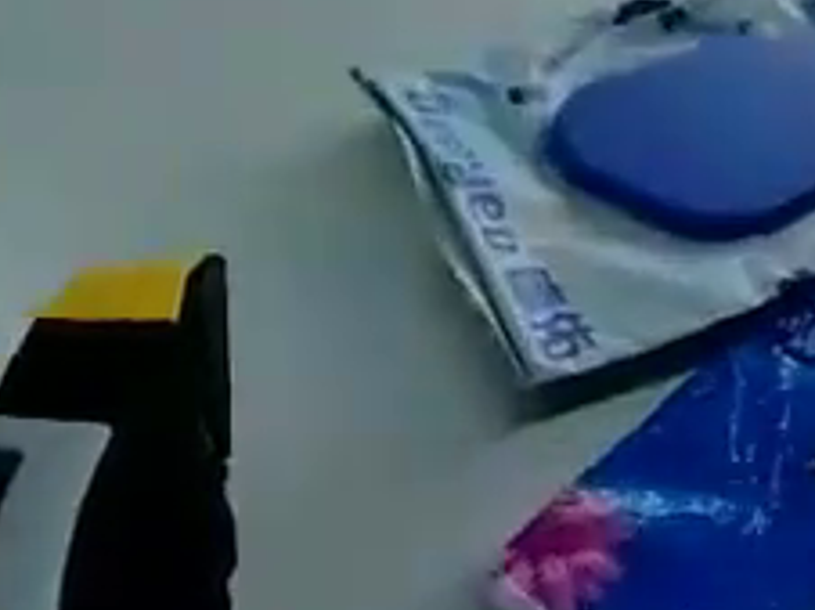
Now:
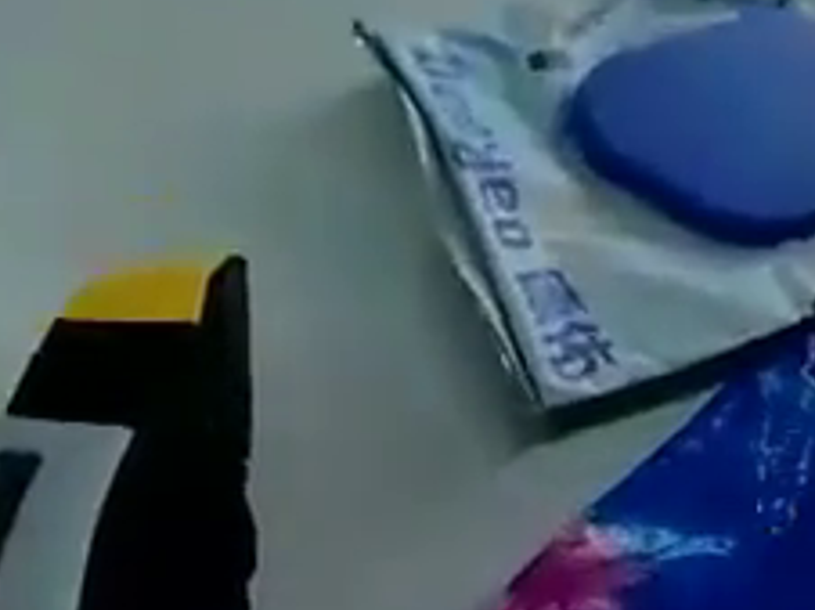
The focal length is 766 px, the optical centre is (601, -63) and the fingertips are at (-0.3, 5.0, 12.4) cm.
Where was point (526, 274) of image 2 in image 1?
[512, 272]
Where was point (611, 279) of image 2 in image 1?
[591, 275]
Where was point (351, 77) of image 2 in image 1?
[350, 120]
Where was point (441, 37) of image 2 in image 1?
[429, 79]
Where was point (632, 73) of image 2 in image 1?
[604, 99]
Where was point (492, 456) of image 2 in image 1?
[490, 431]
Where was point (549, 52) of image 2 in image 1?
[527, 87]
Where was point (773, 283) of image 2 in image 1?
[741, 272]
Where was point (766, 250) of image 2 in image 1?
[733, 244]
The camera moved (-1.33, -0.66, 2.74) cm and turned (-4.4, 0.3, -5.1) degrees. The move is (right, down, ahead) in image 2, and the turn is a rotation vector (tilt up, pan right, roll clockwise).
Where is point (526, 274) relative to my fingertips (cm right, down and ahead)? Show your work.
In image 1: (512, 272)
Lens distortion: large, but it has little effect on this depth
Corrected for the turn = (512, 272) rotated by (4.4, -0.3, 5.1) degrees = (485, 195)
Shift in y = 195 - 274 = -79 px
Pixels from centre = 195 - (-63) = 258 px
Depth = (focal length * move down - pixels from centre * move ahead) / shift = (766 * (-0.66) - 258 * 2.74) / (-79) = (-505.56 - 706.92) / (-79) = -1212.48 / (-79) = 15.3 cm
Right of the camera ≈ -1.6 cm
Down from the camera ≈ 7.3 cm
From the fingertips = (right, down, depth) - fingertips = (-1.6, 7.3, 15.3) - (-0.3, 5.0, 12.4) = (-1.3, 2.3, 2.9) cm
Is that point where the fingertips would close? no
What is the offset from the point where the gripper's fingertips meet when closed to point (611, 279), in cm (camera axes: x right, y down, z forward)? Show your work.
In image 1: (591, 275)
Lens distortion: large, but it has little effect on this depth
Corrected for the turn = (591, 275) rotated by (4.4, -0.3, 5.1) degrees = (561, 205)
Shift in y = 205 - 279 = -74 px
Pixels from centre = 205 - (-63) = 268 px
Depth = (focal length * move down - pixels from centre * move ahead) / shift = (766 * (-0.66) - 268 * 2.74) / (-74) = (-505.56 - 734.32) / (-74) = -1239.88 / (-74) = 16.8 cm
Right of the camera ≈ 0.2 cm
Down from the camera ≈ 8.1 cm
From the fingertips = (right, down, depth) - fingertips = (0.2, 8.1, 16.8) - (-0.3, 5.0, 12.4) = (0.5, 3.1, 4.4) cm
Is that point where the fingertips would close? no
